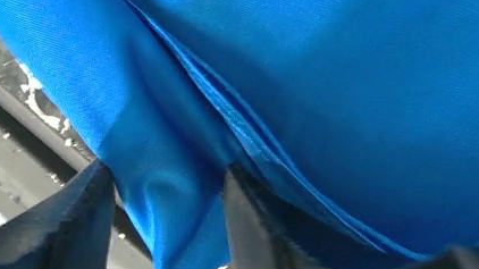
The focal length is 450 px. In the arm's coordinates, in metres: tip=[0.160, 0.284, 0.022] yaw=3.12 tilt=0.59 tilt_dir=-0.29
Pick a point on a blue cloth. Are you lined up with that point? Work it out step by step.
Blue cloth: pixel (301, 5)
Spot straight below the gripper: (168, 167)
Gap right in the image ~ 0.031 m
Gap up in the image ~ 0.065 m
Image right, in the arm's axes = (cos(yaw), sin(yaw)) = (cos(3.12), sin(3.12)) = (-1.000, 0.022)
Image up, in the arm's axes = (-sin(yaw), cos(yaw)) = (-0.022, -1.000)
Move = gap right * image right + gap up * image up = 0.031 * (-1.000, 0.022) + 0.065 * (-0.022, -1.000) = (-0.032, -0.064) m
New position = tip + move = (0.160, 0.284) + (-0.032, -0.064) = (0.128, 0.220) m
Distance to move = sqrt((-0.032)**2 + (-0.064)**2) = 0.072 m
Lined up (within 0.02 m)? 0.072 >= 0.02, so no
